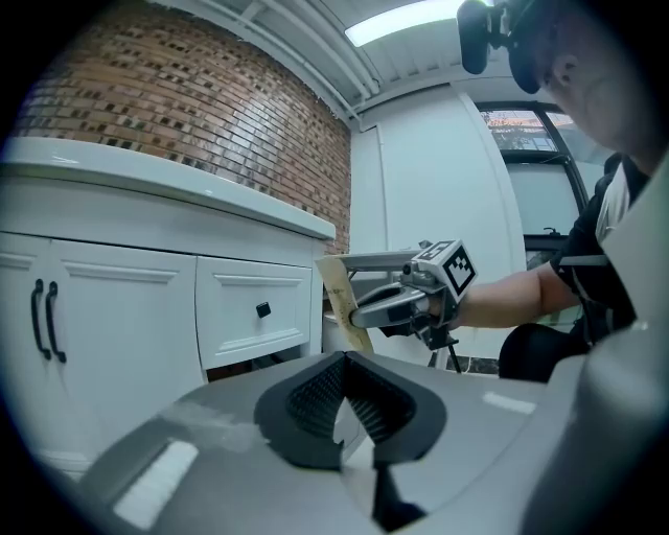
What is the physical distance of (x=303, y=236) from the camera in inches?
16.80

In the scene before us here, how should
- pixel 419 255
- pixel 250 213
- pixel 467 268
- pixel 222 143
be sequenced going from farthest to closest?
1. pixel 222 143
2. pixel 250 213
3. pixel 419 255
4. pixel 467 268

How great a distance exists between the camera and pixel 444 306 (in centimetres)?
18.4

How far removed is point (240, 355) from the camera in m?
0.292

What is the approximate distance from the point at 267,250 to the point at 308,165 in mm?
929

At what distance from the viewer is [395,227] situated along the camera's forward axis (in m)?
1.086

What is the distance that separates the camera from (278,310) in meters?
0.370

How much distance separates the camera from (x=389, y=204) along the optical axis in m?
1.121

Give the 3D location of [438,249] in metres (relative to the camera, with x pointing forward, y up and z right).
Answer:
(0.216, 0.030, 0.155)

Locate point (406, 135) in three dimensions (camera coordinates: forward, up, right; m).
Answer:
(1.046, 1.141, 0.591)

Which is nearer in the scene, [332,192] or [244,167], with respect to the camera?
[244,167]

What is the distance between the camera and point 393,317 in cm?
19.3

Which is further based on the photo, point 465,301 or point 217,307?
point 217,307

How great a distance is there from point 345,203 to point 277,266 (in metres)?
1.100

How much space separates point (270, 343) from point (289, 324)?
6.8 cm

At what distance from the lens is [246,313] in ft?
1.033

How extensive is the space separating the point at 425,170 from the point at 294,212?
1132 millimetres

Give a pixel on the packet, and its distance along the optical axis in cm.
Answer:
(343,303), 20.1 cm
